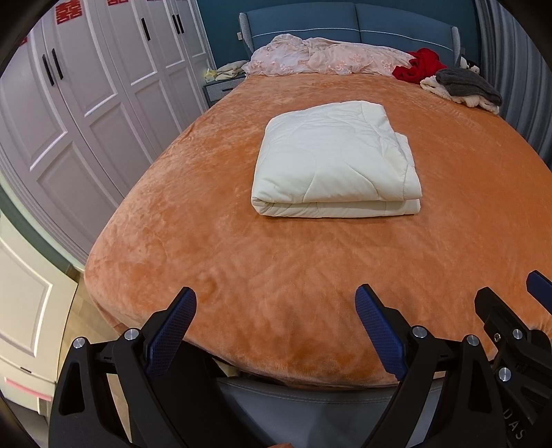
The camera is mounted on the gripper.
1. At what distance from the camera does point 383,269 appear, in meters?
0.258 m
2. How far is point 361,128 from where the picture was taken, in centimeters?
30.9 cm
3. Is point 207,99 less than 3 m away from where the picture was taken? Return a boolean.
true
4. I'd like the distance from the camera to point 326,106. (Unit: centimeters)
39.6 cm
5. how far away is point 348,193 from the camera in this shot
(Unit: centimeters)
27.2 cm
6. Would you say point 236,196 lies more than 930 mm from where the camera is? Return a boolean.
false
